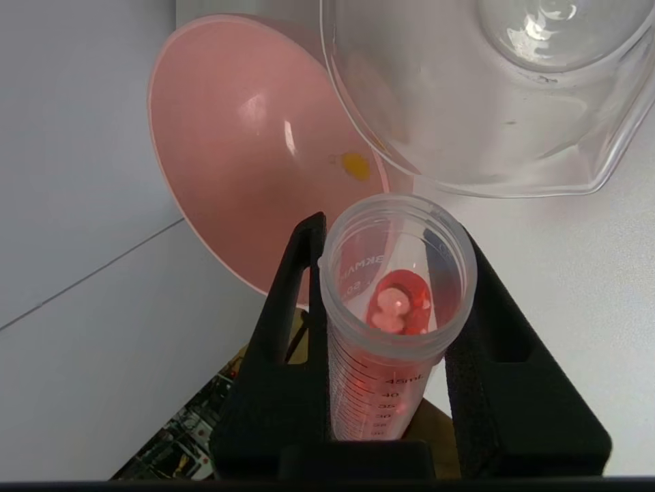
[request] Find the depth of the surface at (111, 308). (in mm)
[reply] 421 mm
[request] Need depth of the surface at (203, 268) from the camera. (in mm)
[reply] 529 mm
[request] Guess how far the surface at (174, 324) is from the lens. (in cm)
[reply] 54.5 cm
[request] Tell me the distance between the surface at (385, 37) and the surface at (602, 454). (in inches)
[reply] 8.3 in
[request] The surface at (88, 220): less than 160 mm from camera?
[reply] No
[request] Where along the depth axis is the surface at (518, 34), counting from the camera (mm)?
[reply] 183 mm
